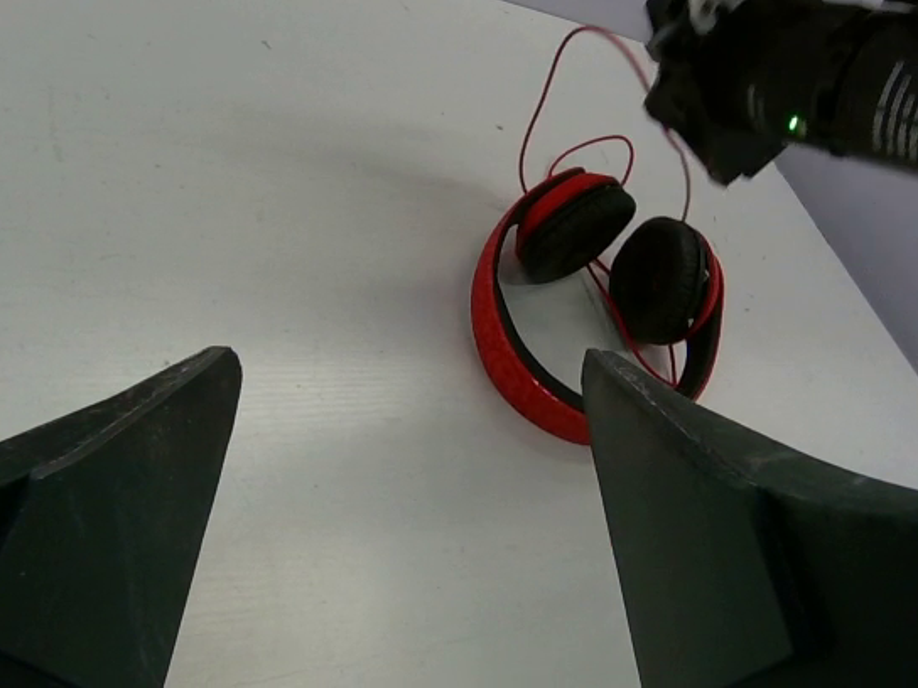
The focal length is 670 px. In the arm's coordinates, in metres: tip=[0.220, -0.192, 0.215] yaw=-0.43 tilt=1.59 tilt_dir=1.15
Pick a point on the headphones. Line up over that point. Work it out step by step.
Headphones: at (667, 282)
Going straight down, the gripper lands at: (225, 597)
Error right in the image ~ 0.228 m
Error up in the image ~ 0.200 m
Image right, in the arm's axes = (cos(yaw), sin(yaw)) = (cos(-0.43), sin(-0.43)) = (0.909, -0.417)
Image up, in the arm's axes = (-sin(yaw), cos(yaw)) = (0.417, 0.909)
Move = error right * image right + error up * image up = 0.228 * (0.909, -0.417) + 0.200 * (0.417, 0.909) = (0.291, 0.087) m
Goal = tip + move = (0.220, -0.192) + (0.291, 0.087) = (0.511, -0.105) m
Length of the move = sqrt(0.291**2 + 0.087**2) = 0.304 m
Already lined up (within 0.02 m)? 0.304 >= 0.02, so no
